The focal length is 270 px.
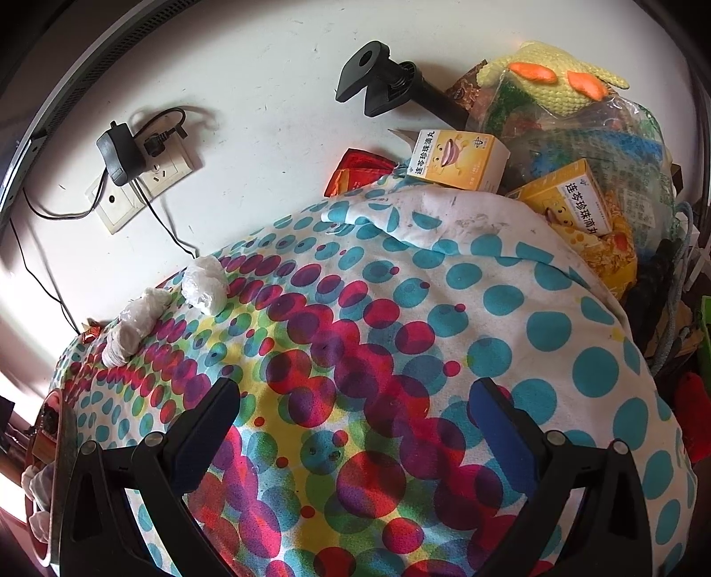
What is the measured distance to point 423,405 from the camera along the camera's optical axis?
12.6cm

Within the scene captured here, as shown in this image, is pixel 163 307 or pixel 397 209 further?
pixel 163 307

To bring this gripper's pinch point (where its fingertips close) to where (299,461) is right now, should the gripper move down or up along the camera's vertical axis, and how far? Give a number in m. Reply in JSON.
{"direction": "down", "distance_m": 0.046}

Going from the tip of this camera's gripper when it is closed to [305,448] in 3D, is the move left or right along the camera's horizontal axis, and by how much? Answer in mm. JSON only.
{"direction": "left", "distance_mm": 27}

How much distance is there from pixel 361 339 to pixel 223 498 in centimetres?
13.3

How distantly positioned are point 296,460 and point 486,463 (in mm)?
94

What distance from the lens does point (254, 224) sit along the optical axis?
34.1 centimetres

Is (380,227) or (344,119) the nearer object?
(380,227)

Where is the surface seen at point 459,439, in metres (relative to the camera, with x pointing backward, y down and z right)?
(-0.108, 0.063, 0.048)

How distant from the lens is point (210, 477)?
0.421ft

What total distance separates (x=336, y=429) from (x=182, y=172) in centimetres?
32.8

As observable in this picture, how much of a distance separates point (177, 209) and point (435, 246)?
1.058ft

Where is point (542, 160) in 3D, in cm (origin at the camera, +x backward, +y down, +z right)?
(-18.6, -13.3, 17.6)

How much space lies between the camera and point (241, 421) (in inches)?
5.86

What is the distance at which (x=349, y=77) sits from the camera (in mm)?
201

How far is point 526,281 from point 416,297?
7.2cm

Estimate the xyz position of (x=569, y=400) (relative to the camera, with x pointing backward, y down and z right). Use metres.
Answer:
(-0.091, 0.046, 0.099)

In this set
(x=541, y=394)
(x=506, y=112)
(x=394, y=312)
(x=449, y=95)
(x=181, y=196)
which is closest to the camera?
(x=541, y=394)

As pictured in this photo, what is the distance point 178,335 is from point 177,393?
7.8cm

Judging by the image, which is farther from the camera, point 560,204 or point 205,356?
point 205,356

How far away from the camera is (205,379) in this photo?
188 mm

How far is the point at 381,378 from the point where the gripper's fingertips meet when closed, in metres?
0.021

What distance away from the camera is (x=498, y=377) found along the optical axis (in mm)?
120

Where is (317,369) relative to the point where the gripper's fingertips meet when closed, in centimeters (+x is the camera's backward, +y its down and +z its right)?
(-3.3, 0.5, -2.4)

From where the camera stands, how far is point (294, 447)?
0.424 feet

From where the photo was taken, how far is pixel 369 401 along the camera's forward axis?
136 mm

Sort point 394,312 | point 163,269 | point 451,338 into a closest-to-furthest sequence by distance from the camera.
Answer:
point 451,338, point 394,312, point 163,269
